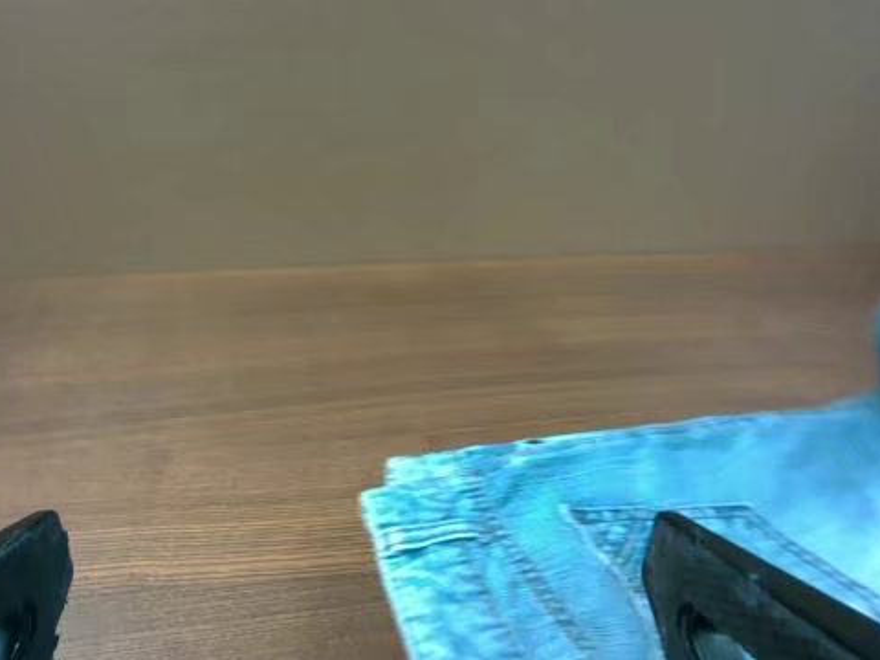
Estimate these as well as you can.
Is the target, the pale blue denim garment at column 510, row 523, left or right of where the fingers are?
[A] left
[B] right
=> [B]
What is the depth value of the pale blue denim garment?
[A] 0.314 m
[B] 0.604 m
=> [A]
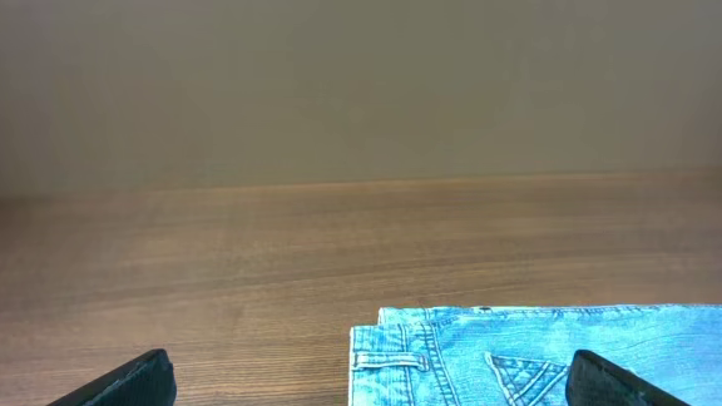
Is the target, the pale blue denim garment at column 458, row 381, left or right of where the fingers are?
[A] left
[B] right
=> [B]
What is the depth value of the pale blue denim garment?
[A] 0.404 m
[B] 0.265 m
=> [B]
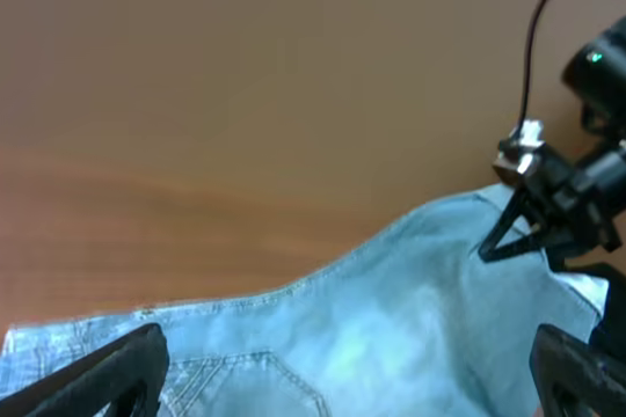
Is the target, the pale blue denim garment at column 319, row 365, left or right of where the fingers are?
[A] right
[B] left
=> [B]
What is the depth value of the pale blue denim garment?
[A] 0.353 m
[B] 0.558 m
[C] 0.881 m
=> [A]
